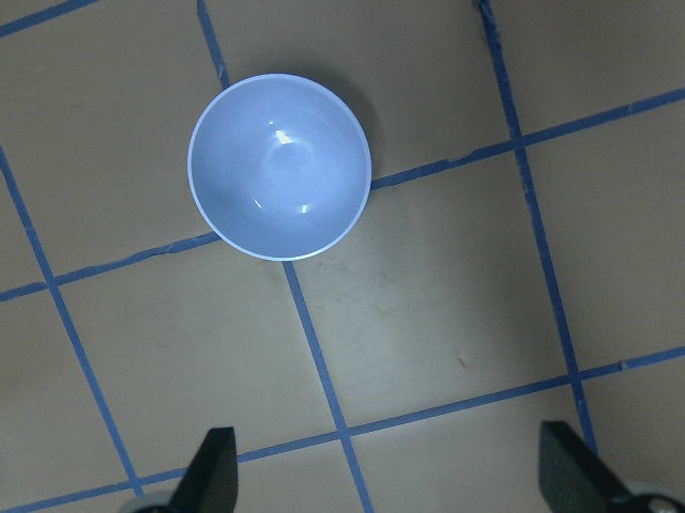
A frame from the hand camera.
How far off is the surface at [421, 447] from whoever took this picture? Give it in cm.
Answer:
The surface at [421, 447] sits about 51.8 cm away.
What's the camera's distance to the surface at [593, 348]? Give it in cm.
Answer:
48.7 cm.
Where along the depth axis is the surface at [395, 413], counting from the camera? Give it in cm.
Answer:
Maybe 51.2 cm.
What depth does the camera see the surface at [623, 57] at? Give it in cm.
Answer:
It's about 43.5 cm away.
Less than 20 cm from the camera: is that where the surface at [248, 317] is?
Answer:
no
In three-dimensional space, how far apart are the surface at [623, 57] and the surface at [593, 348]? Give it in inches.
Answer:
Around 10.7 in.
